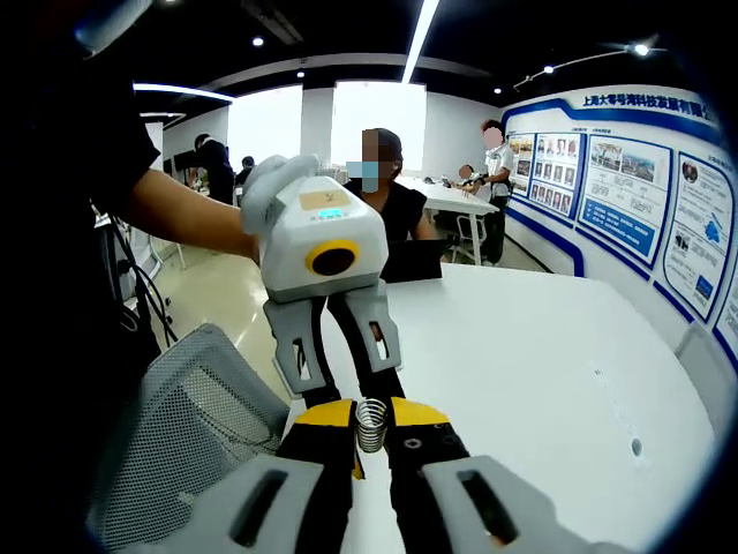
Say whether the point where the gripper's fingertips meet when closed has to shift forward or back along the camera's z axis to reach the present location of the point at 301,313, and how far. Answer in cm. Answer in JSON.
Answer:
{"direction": "forward", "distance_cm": 3.0}

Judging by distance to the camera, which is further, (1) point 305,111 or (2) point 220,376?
(1) point 305,111

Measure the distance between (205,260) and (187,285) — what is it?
2.097 feet

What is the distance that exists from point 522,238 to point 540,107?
215.2 centimetres

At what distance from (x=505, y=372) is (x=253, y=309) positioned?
6.066ft

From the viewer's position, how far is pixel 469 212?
78.42 inches

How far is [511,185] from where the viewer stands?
87.70 inches

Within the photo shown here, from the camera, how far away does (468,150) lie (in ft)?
12.549

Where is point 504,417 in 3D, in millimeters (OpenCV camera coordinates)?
(197, 197, 288)

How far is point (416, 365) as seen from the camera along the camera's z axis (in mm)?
388

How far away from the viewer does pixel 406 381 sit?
1.172 ft

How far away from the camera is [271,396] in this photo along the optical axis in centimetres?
28.3

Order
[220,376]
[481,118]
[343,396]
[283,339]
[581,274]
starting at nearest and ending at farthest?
[283,339]
[220,376]
[343,396]
[581,274]
[481,118]

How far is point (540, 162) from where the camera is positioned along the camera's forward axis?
255.7 cm

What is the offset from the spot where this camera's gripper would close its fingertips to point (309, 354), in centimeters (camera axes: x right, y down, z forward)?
(-4.5, -1.8, 2.1)

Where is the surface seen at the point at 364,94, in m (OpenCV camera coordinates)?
(-0.156, -3.539, 3.471)

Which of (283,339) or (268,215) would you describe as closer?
(268,215)

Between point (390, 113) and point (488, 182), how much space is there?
8.571 ft

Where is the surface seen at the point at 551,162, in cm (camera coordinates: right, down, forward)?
(238.5, -165.3, 228.7)

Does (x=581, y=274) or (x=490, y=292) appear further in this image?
(x=581, y=274)

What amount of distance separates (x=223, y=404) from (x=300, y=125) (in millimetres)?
4937

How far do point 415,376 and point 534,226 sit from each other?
3578 millimetres

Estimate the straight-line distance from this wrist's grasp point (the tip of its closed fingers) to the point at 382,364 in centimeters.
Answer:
2.9

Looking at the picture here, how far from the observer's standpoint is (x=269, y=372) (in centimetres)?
128.2

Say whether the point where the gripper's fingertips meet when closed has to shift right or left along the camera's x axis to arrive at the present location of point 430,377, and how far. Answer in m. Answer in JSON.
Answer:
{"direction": "right", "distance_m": 0.088}

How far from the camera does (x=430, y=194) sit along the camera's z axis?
7.252 feet

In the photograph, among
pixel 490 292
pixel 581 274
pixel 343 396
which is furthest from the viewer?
pixel 581 274
